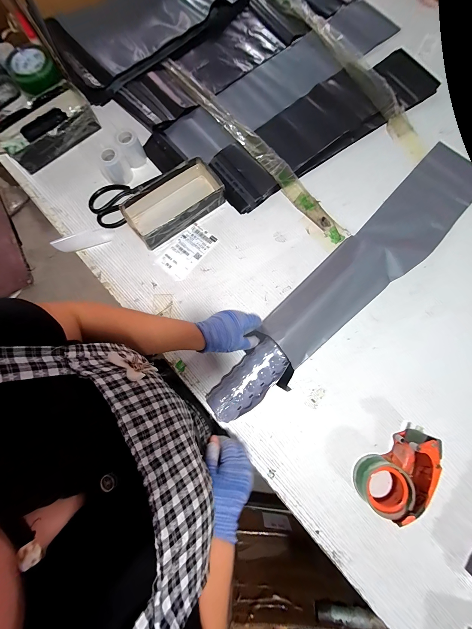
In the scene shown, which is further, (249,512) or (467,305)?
(249,512)

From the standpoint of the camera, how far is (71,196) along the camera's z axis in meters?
0.593

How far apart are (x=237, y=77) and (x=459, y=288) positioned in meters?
0.763

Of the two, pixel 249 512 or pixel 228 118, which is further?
pixel 249 512

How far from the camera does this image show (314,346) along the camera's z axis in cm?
46.6

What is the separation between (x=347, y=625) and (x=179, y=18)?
4.858 feet

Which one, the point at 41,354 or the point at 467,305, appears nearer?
the point at 41,354

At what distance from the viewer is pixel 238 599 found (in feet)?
2.051

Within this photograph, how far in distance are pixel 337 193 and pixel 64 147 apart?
0.670 m

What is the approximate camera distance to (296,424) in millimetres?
488

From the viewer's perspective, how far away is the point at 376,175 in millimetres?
597

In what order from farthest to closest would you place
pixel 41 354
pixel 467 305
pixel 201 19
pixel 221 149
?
pixel 201 19 > pixel 221 149 > pixel 467 305 > pixel 41 354

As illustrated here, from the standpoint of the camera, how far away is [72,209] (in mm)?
588

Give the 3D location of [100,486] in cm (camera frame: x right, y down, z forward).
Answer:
(-10.8, 13.7, 19.7)

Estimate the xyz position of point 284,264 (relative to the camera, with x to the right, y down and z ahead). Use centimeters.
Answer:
(10.8, -11.1, 55.5)

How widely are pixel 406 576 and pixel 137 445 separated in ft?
1.788

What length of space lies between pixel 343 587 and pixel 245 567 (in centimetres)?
26.0

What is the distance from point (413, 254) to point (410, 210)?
13.0cm

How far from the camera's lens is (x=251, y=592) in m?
0.653

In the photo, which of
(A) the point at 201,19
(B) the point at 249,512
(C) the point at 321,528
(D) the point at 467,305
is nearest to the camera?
(C) the point at 321,528

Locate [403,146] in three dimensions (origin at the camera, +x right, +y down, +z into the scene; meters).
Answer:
(0.414, -0.415, 0.613)

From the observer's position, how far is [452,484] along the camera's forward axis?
45.4 centimetres

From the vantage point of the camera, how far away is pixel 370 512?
451mm
